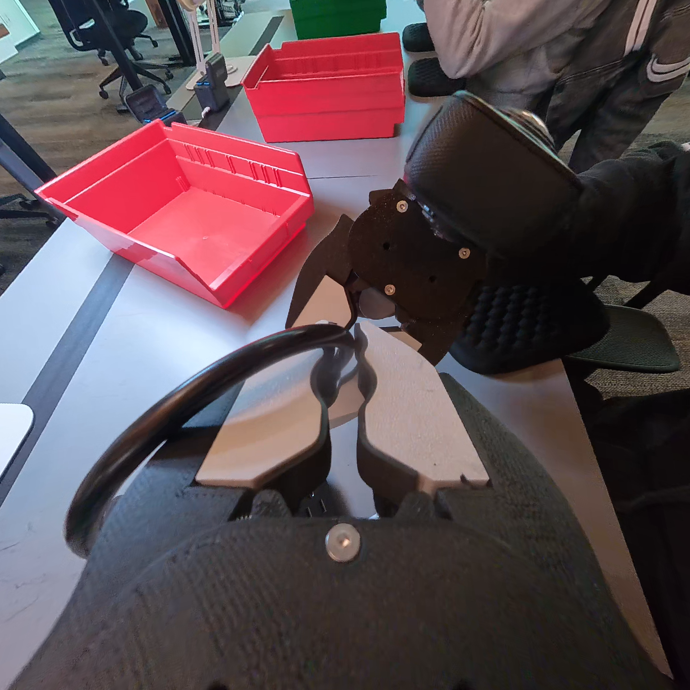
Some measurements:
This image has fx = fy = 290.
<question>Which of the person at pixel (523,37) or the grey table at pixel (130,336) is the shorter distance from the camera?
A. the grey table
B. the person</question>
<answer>A</answer>
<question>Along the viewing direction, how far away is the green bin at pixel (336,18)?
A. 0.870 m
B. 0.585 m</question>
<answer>A</answer>
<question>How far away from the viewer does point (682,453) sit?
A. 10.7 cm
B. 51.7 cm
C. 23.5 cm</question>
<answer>C</answer>
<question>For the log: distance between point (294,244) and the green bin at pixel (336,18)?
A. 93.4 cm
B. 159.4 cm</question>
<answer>A</answer>
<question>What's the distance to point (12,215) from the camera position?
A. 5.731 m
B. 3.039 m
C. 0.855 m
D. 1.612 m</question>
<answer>D</answer>
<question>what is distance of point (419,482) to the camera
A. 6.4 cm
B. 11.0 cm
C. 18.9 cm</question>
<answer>A</answer>
